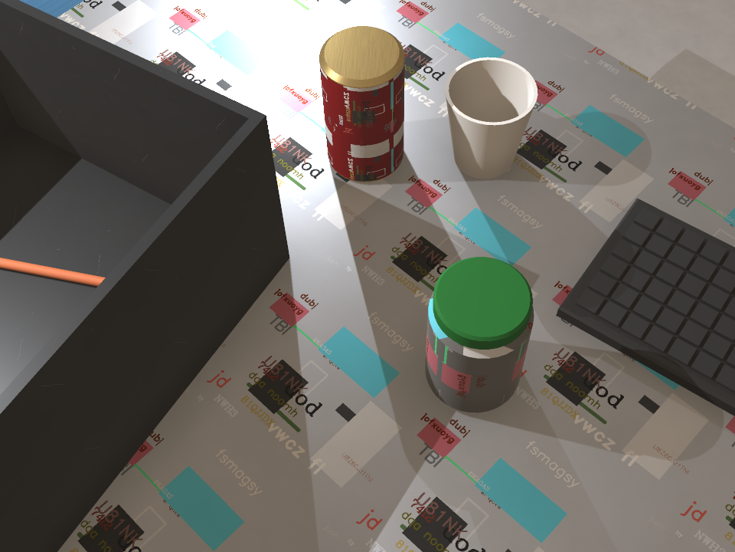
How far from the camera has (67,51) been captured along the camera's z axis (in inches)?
27.91

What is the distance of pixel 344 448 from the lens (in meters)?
0.692

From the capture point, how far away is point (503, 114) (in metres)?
0.823

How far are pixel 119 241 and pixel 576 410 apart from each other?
0.390m

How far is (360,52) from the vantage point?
0.737m

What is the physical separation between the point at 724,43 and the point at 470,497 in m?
1.849

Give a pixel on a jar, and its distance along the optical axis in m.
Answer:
(478,333), 0.615 m

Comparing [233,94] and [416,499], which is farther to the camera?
[233,94]

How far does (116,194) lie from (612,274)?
1.368ft

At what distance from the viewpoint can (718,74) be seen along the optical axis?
2.159 metres

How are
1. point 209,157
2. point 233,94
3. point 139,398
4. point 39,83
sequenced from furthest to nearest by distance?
point 233,94
point 39,83
point 209,157
point 139,398

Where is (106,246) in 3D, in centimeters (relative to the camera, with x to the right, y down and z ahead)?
(-21.5, -2.4, 79.0)

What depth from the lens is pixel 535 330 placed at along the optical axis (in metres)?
0.740

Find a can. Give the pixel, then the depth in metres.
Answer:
[364, 102], 0.737 metres

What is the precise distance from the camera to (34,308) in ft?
2.491

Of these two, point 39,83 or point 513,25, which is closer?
point 39,83

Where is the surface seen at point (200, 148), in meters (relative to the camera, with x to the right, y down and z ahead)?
(-0.123, -0.094, 0.708)

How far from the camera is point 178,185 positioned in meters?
0.777

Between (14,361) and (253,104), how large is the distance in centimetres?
31.1
